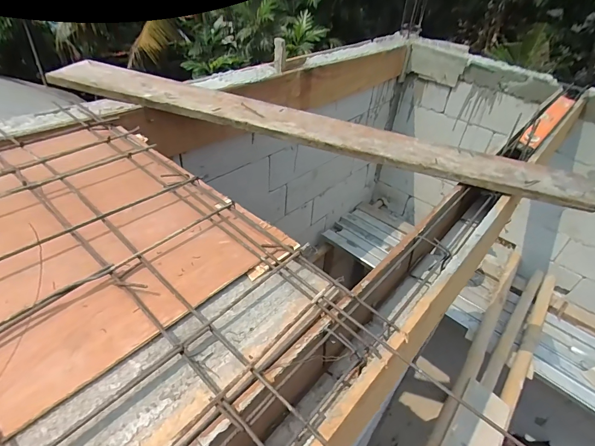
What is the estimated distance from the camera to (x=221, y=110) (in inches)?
40.05

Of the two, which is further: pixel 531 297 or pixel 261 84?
pixel 531 297

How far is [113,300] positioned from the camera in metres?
0.52

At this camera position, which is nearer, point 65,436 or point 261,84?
point 65,436

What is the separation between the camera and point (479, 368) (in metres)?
1.57

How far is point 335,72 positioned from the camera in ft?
5.68

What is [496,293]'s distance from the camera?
2.00 metres

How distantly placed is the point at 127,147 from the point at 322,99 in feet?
3.42

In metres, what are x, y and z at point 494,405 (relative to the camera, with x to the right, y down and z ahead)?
(0.840, 0.780, 1.462)

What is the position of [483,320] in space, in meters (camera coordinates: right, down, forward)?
(1.005, 0.526, 1.853)

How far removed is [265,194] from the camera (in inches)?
68.82

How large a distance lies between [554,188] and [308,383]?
2.608 feet

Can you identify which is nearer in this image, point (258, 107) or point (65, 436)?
point (65, 436)

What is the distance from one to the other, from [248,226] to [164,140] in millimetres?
606

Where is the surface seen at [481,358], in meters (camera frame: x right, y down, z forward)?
(0.867, 0.636, 1.614)

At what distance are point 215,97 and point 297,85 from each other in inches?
21.47

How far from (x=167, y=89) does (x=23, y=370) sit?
0.86 m

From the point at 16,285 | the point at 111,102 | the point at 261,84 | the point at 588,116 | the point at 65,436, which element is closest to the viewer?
the point at 65,436

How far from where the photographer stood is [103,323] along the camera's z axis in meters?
0.50

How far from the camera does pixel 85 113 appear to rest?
96.4 centimetres

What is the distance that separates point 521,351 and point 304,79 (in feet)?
5.52

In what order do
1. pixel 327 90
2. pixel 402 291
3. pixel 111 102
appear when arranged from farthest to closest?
pixel 327 90 > pixel 111 102 > pixel 402 291

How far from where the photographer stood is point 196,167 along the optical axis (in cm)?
130.3
